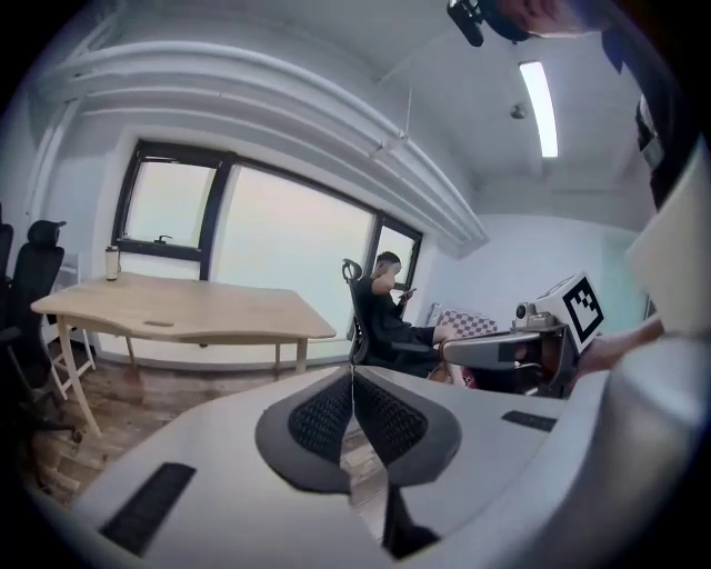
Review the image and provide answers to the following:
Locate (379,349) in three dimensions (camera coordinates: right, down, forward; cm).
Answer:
(18.1, 44.7, 110.3)

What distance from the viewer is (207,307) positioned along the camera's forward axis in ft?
1.94

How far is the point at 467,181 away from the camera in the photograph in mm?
2263

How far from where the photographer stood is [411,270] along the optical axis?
243.9 centimetres

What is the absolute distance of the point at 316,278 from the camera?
1.74 m

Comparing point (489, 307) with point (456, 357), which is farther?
point (489, 307)

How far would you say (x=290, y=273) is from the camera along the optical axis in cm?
157.9

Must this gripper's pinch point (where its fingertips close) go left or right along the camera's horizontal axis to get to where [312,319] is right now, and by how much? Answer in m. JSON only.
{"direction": "left", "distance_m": 0.202}

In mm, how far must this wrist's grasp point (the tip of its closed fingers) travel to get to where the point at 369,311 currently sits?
1010

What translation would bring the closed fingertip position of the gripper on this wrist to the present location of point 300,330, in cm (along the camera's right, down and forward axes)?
(-21.6, 12.9, 52.6)

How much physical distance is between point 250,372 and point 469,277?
3.23 m

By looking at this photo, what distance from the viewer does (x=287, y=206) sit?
4.610 feet

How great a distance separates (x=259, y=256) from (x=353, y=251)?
1010mm

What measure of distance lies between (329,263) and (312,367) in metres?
1.07

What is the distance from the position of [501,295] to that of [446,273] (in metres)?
0.94

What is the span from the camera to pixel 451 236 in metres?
2.37

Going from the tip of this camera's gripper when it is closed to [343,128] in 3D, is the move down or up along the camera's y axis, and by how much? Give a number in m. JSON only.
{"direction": "up", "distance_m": 1.130}

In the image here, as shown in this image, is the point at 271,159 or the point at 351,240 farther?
the point at 351,240

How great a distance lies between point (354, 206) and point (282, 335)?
160.3 cm

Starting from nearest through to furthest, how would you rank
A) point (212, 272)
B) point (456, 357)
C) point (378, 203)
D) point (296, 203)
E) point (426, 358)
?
1. point (456, 357)
2. point (426, 358)
3. point (212, 272)
4. point (296, 203)
5. point (378, 203)

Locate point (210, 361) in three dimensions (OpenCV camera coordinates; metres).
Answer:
(-1.141, 0.619, 1.033)

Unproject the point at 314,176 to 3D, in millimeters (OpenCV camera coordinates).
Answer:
(-342, -977, 1334)

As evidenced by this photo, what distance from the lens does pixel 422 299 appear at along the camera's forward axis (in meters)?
2.32

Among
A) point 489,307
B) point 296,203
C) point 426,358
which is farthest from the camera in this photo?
point 489,307

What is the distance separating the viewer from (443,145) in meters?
1.78

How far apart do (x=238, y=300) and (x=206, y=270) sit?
26.96 inches
